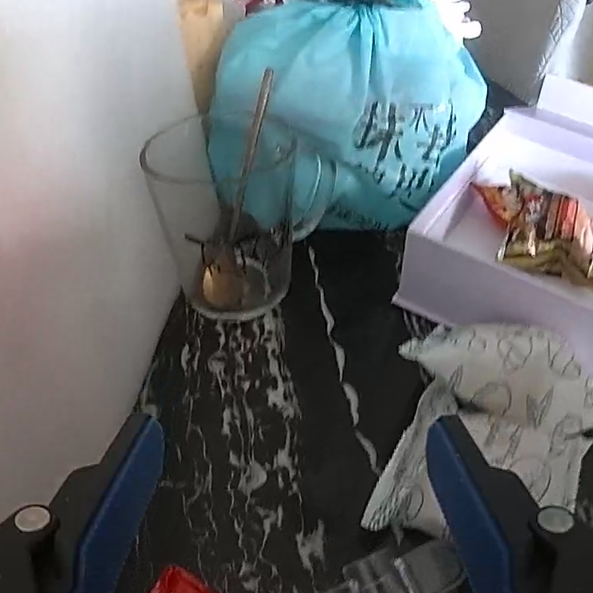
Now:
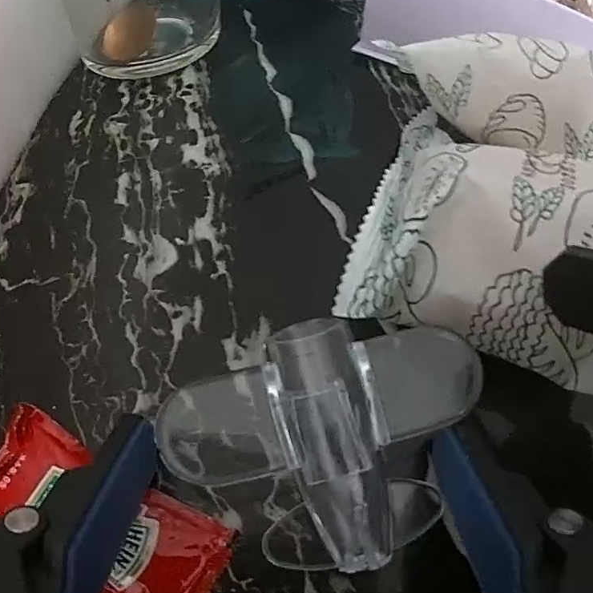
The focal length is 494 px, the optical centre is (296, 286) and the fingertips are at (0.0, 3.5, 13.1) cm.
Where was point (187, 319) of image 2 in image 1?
[273, 519]
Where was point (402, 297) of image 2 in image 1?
[401, 518]
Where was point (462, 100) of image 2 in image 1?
[456, 384]
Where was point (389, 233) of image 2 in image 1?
[400, 477]
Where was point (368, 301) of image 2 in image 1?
[380, 520]
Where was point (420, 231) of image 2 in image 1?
[415, 480]
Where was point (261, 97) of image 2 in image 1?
[322, 344]
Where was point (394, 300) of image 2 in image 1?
[396, 519]
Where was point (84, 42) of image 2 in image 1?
[186, 280]
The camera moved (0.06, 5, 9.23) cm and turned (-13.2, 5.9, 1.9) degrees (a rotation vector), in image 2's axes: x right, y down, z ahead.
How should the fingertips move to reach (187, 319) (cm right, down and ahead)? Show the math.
Same point in image 1: (273, 519)
Lens distortion: too large to triangulate
Estimated depth ≈ 14.2 cm
Right of the camera = (x − centre x) × depth / focal length = (187 − 296) × 14.2 / 494 = -3.1 cm
Down from the camera = (y − centre y) × depth / focal length = (319 − 286) × 14.2 / 494 = 0.9 cm
From the fingertips = (right, down, depth) − fingertips = (-3.1, 0.9, 14.2) − (0.0, 3.5, 13.1) = (-3.1, -2.6, 1.1) cm
Between the fingers? no
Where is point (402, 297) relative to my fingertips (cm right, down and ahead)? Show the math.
Same point in image 1: (401, 518)
Lens distortion: too large to triangulate
Estimated depth ≈ 12.8 cm
Right of the camera = (x − centre x) × depth / focal length = (402 − 296) × 12.8 / 494 = 2.7 cm
Down from the camera = (y − centre y) × depth / focal length = (297 − 286) × 12.8 / 494 = 0.3 cm
From the fingertips = (right, down, depth) − fingertips = (2.7, 0.3, 12.8) − (0.0, 3.5, 13.1) = (2.7, -3.2, -0.3) cm
Between the fingers? no
